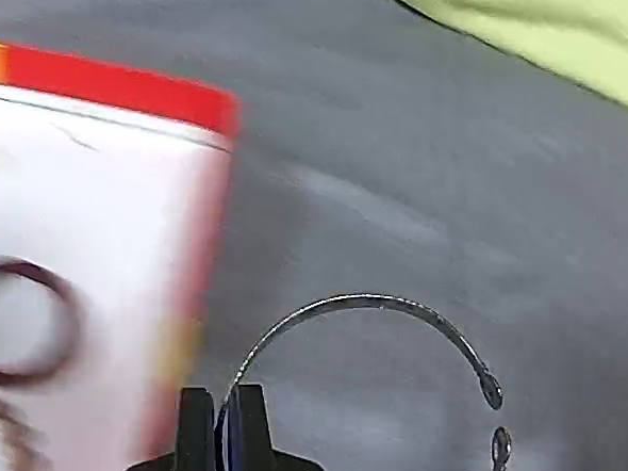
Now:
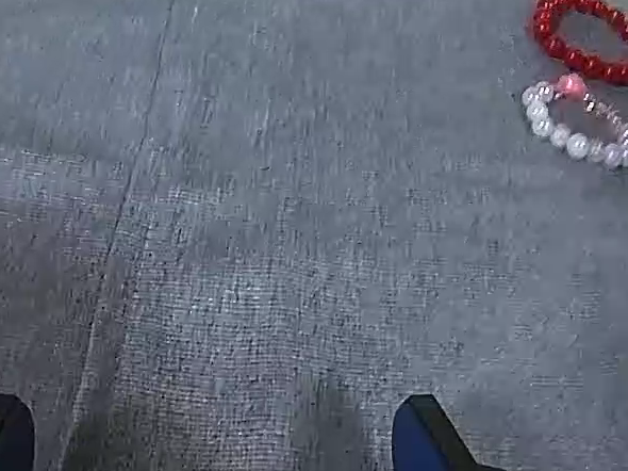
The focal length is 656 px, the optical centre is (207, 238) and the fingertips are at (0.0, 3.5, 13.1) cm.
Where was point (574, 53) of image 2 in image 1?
out of view
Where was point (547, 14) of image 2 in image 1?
out of view
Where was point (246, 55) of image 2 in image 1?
[504, 169]
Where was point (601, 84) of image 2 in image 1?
out of view
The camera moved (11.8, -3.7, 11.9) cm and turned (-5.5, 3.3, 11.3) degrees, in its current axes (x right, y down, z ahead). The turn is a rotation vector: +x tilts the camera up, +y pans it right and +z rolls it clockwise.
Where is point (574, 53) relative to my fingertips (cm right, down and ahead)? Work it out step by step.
Match in image 1: out of view, so can't triangulate
Depth ≈ 22.9 cm
Right of the camera ≈ 14.9 cm
Down from the camera ≈ -7.5 cm
From the fingertips = (right, down, depth) − fingertips = (14.9, -7.5, 22.9) − (0.0, 3.5, 13.1) = (14.9, -11.0, 9.8) cm
Is that point where the fingertips would close? no
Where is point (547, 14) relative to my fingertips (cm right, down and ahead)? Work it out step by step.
Match in image 1: out of view, so can't triangulate
Depth ≈ 24.3 cm
Right of the camera ≈ 14.6 cm
Down from the camera ≈ -9.7 cm
From the fingertips = (right, down, depth) − fingertips = (14.6, -9.7, 24.3) − (0.0, 3.5, 13.1) = (14.6, -13.2, 11.2) cm
Is that point where the fingertips would close? no
